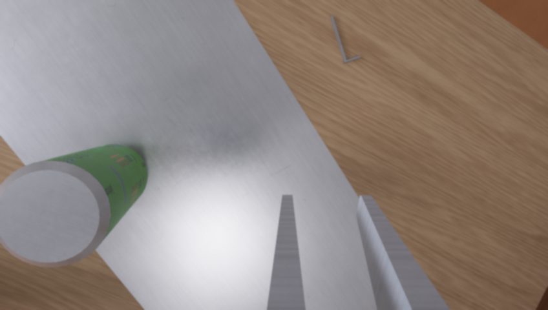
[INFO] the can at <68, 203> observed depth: 18 cm.
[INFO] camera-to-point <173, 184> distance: 32 cm.
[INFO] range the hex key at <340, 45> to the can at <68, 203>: 25 cm.
